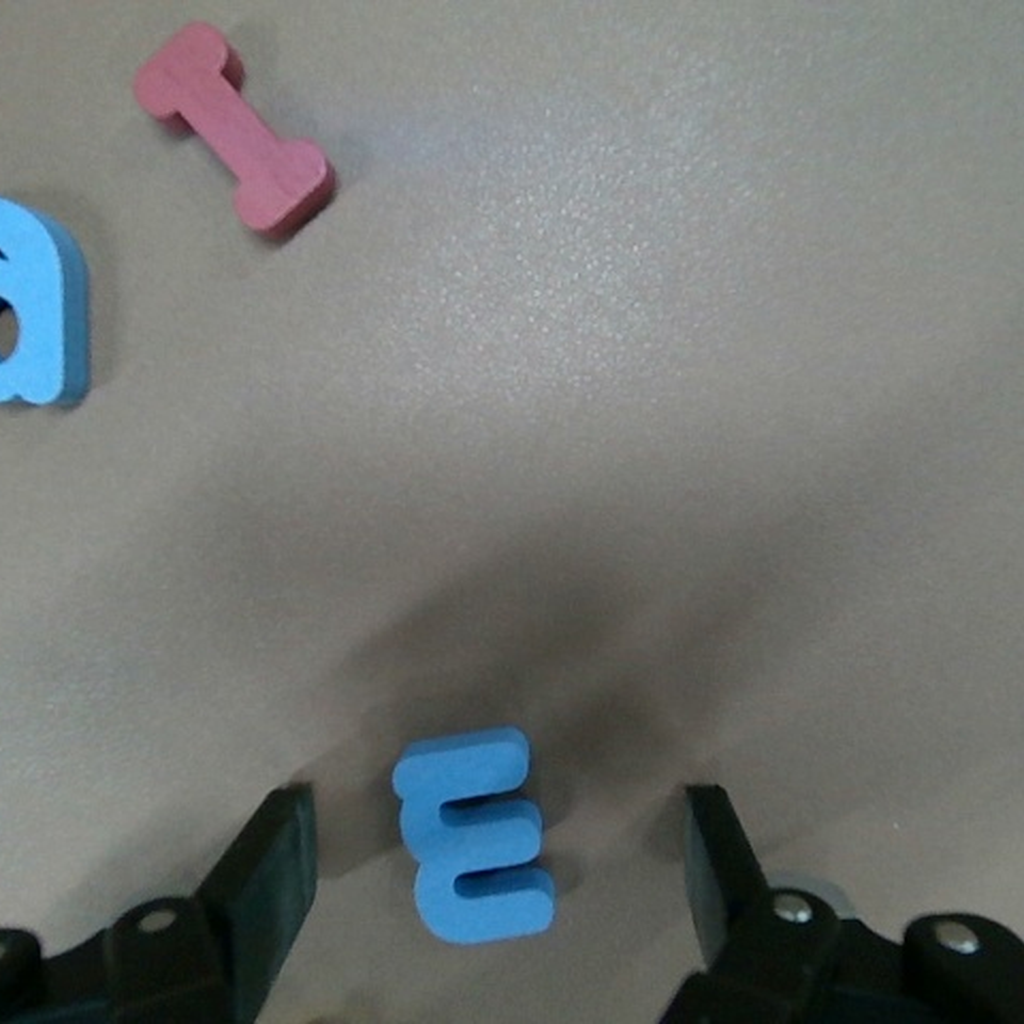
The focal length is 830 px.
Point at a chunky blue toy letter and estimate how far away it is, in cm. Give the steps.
Location: (16, 261)
Edges: (1, 198), (5, 399)
Apparent size = sqrt((5 - 1)^2 + (399 - 198)^2) = 201 px
Actual size: about 3.2 cm
Distance from the camera = focal length * actual size / apparent size = 830 * 3.2 / 201 = 13.2 cm
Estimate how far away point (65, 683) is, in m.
0.146
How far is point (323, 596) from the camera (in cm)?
14.5
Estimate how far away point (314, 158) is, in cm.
13.1
